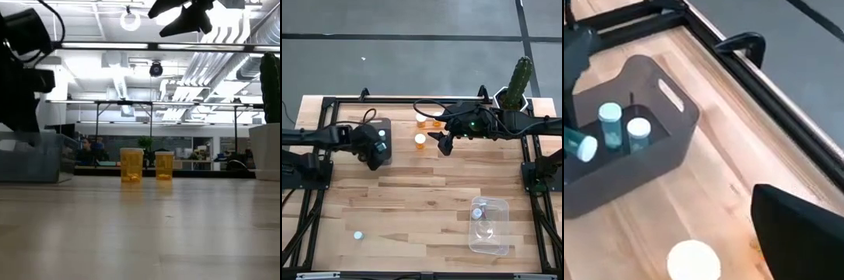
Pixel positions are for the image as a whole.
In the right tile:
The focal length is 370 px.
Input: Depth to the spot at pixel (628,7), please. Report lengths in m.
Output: Approx. 0.638 m.
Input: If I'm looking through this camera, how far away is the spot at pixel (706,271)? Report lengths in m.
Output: Approx. 0.325 m.
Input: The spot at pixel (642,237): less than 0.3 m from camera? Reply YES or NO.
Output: NO.
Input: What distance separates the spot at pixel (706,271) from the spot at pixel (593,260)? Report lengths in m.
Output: Approx. 0.128 m.
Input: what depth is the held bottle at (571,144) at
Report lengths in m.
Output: Approx. 0.332 m.
